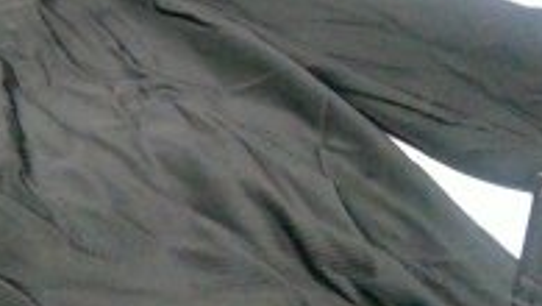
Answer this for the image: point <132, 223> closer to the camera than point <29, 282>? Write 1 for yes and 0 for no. 0
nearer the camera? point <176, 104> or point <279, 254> Point <279, 254>
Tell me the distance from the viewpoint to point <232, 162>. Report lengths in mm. Approx. 219 mm
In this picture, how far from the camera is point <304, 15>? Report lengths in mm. Approx. 317 mm
